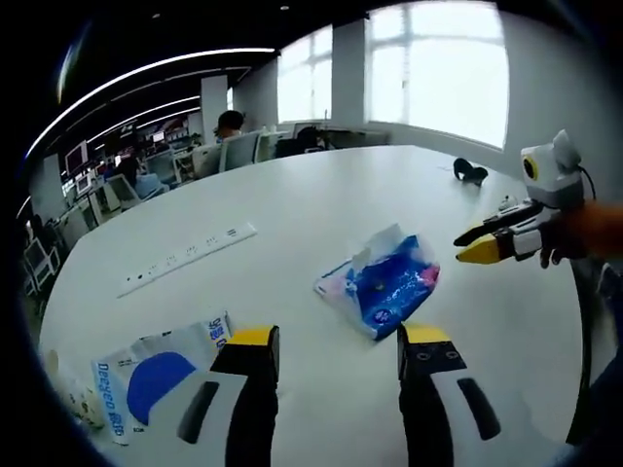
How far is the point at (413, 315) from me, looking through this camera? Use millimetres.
Close to 203 millimetres.
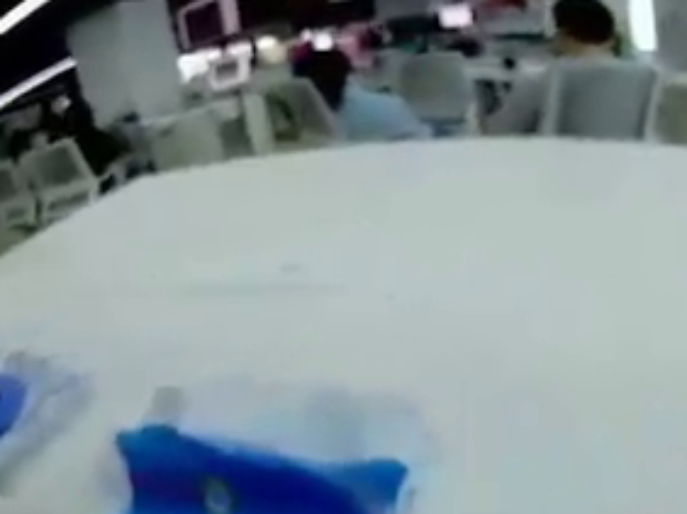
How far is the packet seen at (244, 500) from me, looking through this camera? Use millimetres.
Close to 185 millimetres.
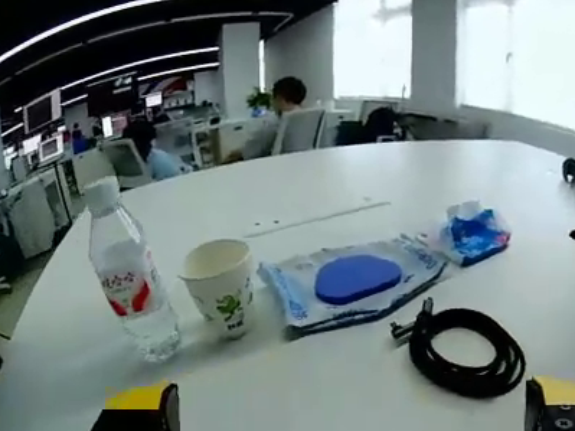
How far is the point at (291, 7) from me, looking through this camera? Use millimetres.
Close to 4653 millimetres.
